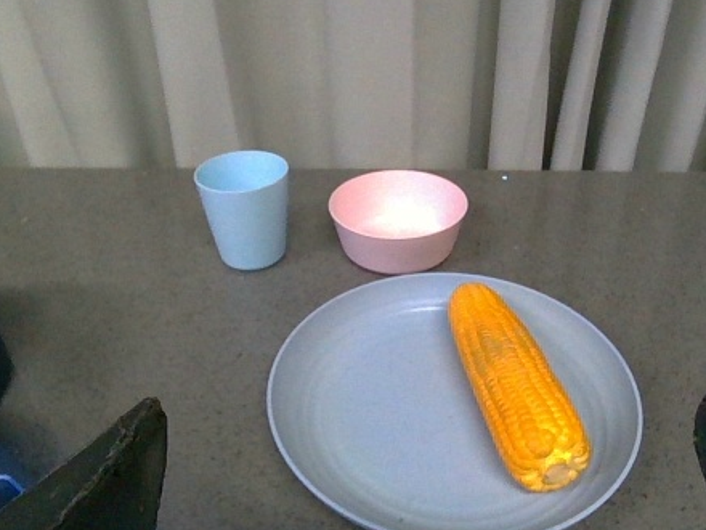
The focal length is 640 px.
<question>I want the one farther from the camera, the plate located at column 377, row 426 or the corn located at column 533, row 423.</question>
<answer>The plate is the farther one.</answer>
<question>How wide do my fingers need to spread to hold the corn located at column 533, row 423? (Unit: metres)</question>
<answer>Approximately 0.045 metres.</answer>
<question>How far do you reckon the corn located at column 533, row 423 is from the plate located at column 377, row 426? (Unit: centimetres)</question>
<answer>Looks like 10.1 centimetres.</answer>
